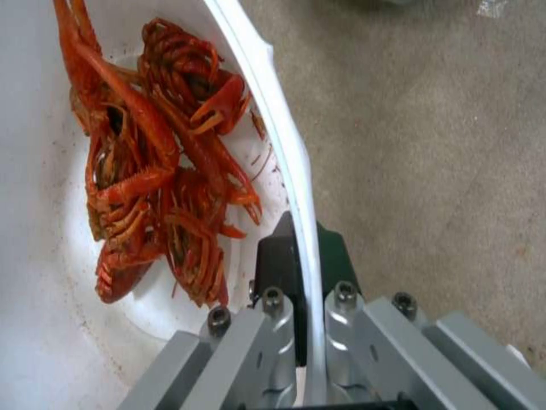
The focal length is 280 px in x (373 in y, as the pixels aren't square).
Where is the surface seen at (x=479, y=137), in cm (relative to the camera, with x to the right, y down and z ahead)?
(46.2, -11.3, 61.2)

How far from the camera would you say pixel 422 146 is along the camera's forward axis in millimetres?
648

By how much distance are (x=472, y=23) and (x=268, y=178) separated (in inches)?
27.26

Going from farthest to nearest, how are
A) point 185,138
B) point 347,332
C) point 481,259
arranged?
point 481,259 > point 185,138 > point 347,332

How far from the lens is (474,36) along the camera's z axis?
0.605m

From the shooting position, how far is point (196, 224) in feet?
0.484

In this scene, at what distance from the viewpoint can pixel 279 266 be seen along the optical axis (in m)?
0.106

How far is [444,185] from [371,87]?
0.798 feet

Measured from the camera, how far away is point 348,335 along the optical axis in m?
0.090

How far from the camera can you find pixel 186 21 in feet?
0.478

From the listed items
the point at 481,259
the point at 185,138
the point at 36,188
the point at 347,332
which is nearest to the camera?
the point at 347,332

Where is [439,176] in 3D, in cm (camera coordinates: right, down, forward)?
(38.8, -5.0, 63.9)

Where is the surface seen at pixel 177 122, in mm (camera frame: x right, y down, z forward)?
(-48, -31, 141)

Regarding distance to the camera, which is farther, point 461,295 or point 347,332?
point 461,295

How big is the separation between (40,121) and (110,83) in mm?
83

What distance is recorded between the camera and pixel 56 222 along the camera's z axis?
0.640 feet

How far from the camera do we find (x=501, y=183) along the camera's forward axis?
0.602 meters

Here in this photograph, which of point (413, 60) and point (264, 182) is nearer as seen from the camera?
point (264, 182)

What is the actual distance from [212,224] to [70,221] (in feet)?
0.396

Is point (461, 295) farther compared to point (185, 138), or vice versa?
point (461, 295)

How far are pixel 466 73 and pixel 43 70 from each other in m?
0.744

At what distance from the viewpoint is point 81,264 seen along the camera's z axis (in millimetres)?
199

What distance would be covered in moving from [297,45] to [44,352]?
2.311 feet
